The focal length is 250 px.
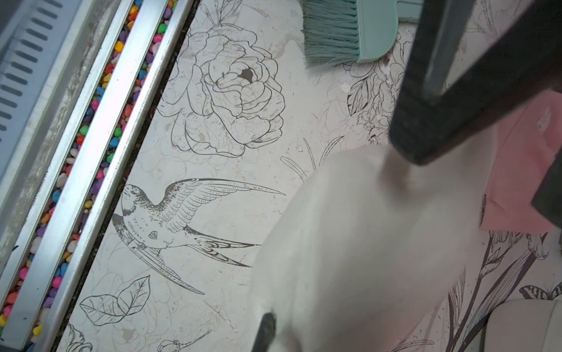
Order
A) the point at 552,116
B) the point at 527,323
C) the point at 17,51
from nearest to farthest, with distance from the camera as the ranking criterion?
1. the point at 17,51
2. the point at 552,116
3. the point at 527,323

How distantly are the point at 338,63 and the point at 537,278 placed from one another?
1.257ft

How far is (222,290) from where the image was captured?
0.875 feet

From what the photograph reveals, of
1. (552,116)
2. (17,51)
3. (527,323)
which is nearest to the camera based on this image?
(17,51)

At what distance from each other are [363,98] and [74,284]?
0.359m

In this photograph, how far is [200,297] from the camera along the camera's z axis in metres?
0.262

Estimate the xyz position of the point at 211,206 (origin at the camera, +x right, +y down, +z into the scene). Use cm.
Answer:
(-7.4, 3.1, 26.9)

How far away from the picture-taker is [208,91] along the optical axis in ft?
0.900

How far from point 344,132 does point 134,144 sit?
229mm

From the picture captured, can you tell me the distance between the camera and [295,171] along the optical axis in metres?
0.287

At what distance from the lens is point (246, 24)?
0.936 ft

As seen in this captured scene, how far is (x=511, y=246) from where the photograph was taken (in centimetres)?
33.9

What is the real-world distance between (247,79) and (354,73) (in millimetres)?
127

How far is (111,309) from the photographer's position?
247 millimetres

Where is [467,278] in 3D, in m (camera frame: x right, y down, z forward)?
(0.241, 0.123, 0.324)

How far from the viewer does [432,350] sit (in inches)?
12.22

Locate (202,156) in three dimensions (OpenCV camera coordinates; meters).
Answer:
(-0.083, -0.019, 0.270)

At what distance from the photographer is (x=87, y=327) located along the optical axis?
0.243m

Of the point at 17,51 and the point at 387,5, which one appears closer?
the point at 17,51

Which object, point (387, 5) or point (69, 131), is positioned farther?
point (387, 5)

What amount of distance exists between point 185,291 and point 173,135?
0.152 m

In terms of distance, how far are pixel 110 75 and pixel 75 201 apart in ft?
0.401

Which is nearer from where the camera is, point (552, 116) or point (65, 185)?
point (65, 185)
